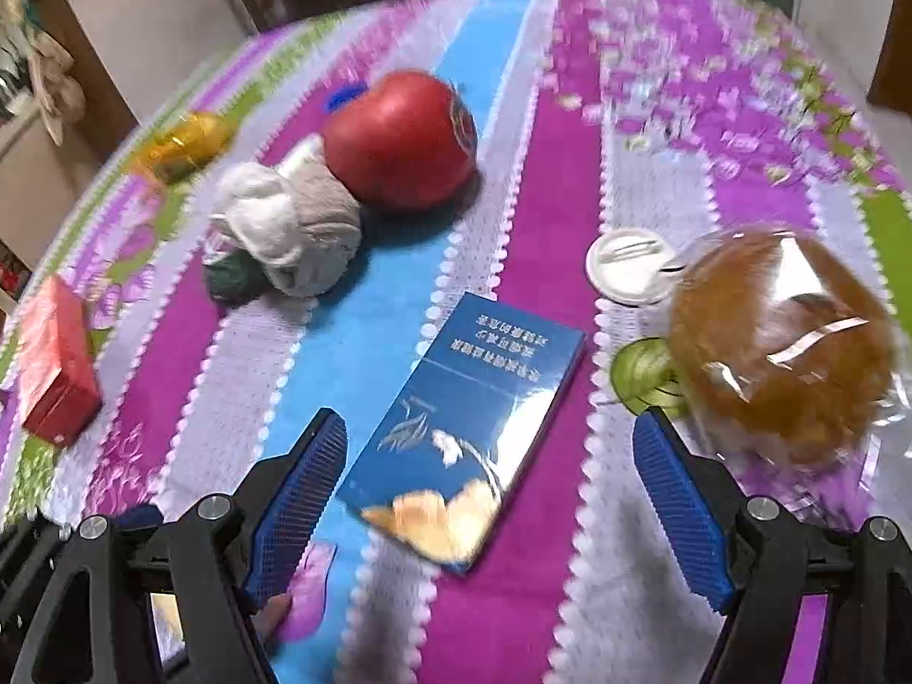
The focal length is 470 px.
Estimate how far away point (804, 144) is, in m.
0.264
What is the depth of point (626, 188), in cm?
25.7
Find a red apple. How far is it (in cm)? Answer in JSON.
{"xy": [400, 146], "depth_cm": 22.1}
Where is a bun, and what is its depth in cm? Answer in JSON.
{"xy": [781, 343], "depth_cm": 14.1}
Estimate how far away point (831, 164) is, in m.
0.250
